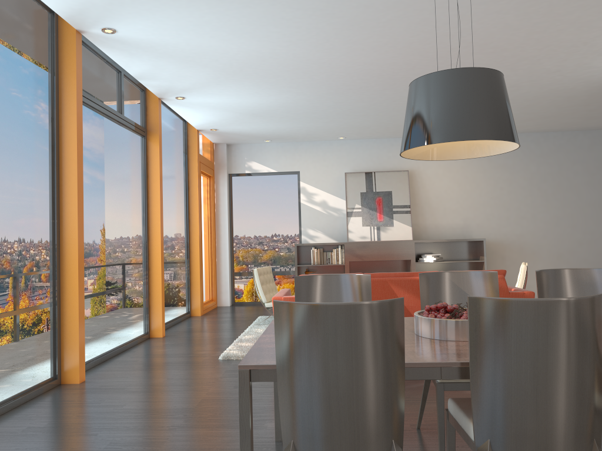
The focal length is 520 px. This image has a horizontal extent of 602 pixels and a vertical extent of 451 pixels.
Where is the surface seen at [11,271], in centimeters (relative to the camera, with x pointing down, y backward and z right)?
(38, -395, -219)

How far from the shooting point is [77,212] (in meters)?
4.61

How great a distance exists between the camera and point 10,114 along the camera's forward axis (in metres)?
4.00

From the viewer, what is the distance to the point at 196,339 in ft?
21.4

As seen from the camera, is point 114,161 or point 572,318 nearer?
point 572,318

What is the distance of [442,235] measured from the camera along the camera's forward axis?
391 inches

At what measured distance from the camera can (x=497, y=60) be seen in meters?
5.80

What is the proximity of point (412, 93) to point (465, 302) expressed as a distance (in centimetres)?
143

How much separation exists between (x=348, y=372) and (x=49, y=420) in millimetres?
2743

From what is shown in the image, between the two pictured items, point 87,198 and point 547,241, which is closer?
point 87,198

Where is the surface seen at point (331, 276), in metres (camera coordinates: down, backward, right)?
(0.36, -3.35, 0.19)

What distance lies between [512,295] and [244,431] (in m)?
3.88

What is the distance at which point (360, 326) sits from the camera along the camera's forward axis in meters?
1.77

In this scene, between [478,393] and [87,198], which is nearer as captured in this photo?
[478,393]

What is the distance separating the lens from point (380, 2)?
170 inches

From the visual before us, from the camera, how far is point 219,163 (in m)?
10.1

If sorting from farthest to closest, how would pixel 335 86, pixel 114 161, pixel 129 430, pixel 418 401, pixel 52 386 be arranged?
pixel 335 86 > pixel 114 161 > pixel 52 386 > pixel 418 401 > pixel 129 430

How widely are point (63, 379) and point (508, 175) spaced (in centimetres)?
837

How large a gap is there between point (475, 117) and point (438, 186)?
7.89 m

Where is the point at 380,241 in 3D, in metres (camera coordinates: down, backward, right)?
(0.37, -9.32, 1.42)

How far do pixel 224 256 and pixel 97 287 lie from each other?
15.5 ft

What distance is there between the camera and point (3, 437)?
3.29 m

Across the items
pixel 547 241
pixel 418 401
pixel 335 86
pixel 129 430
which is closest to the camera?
pixel 129 430
